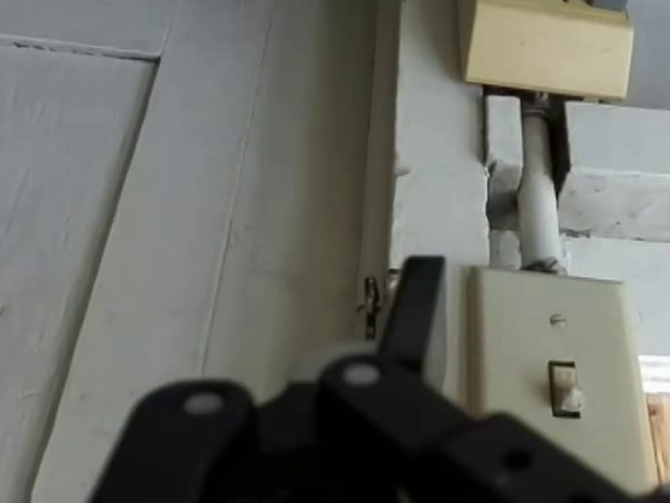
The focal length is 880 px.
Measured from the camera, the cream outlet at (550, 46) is 0.422 m away.
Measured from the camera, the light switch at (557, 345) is 0.342 m away.
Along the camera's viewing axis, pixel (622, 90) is 0.428 m out.
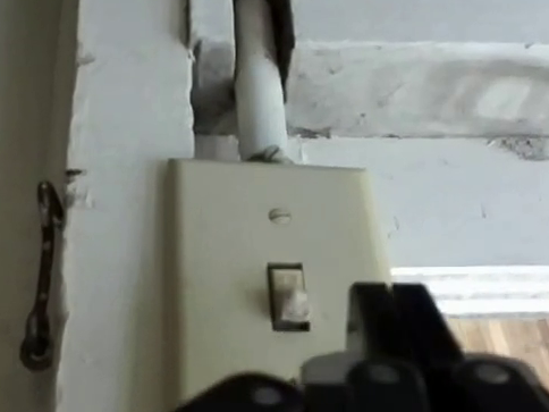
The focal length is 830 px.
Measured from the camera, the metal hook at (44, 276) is 0.257 m away.
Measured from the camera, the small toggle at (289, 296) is 0.236 m away.
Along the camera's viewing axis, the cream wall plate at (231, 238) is 0.254 m out.
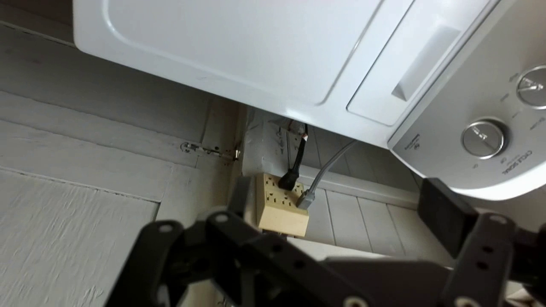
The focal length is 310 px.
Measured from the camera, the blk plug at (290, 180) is 0.547 m away.
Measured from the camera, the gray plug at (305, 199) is 0.526 m away.
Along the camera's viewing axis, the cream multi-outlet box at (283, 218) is 0.519 m out.
